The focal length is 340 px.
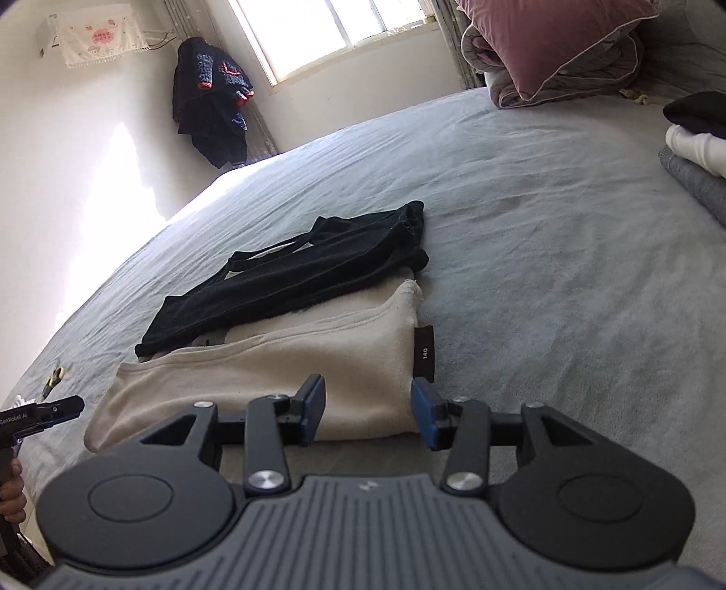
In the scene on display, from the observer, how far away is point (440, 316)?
0.22m

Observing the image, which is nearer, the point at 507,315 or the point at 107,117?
the point at 507,315

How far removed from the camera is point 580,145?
30.1cm

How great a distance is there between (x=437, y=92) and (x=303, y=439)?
248.3 centimetres

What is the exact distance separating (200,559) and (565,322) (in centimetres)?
19.5

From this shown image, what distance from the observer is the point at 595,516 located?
39mm

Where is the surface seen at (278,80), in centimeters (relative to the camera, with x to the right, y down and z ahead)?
(-68.7, -173.5, 217.7)

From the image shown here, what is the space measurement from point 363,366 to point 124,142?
2.69 m

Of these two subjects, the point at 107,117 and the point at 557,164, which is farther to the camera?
the point at 107,117

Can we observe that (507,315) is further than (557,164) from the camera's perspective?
No

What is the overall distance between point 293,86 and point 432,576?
276.5 centimetres

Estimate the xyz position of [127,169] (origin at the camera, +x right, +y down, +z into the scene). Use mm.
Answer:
(-1697, -940, 1829)

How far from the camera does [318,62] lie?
6.634 ft

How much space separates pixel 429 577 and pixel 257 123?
9.537 feet

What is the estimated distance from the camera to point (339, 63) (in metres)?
2.01

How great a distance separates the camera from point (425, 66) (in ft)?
6.24

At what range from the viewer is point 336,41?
1972 millimetres

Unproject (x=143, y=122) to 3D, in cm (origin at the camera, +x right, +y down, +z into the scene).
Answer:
(-174.2, -140.2, 194.2)

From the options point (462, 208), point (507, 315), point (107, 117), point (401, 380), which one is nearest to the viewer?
point (401, 380)

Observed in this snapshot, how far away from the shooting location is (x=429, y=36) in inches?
68.01

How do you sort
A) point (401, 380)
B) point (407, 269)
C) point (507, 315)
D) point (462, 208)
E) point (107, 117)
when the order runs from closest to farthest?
point (401, 380), point (507, 315), point (407, 269), point (462, 208), point (107, 117)

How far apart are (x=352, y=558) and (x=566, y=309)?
18.5cm

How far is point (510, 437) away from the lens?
0.273 feet
